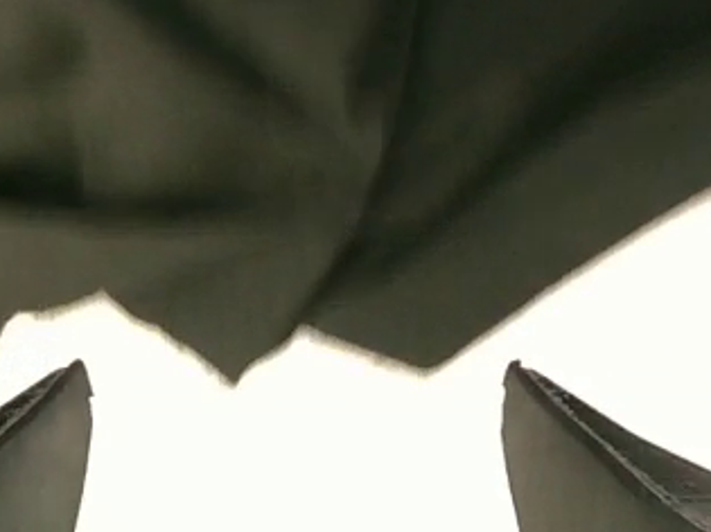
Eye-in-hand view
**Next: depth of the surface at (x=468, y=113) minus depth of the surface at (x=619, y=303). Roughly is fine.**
-0.04 metres

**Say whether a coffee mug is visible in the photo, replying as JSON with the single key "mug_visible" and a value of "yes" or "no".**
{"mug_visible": "no"}

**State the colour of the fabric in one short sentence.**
The fabric is a dark greyish olive.

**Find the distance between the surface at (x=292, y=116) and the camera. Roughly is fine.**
0.20 metres

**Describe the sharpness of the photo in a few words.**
Soft and somewhat blurry

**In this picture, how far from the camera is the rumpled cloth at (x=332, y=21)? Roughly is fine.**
0.18 metres

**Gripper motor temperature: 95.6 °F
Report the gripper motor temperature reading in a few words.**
95.6 °F

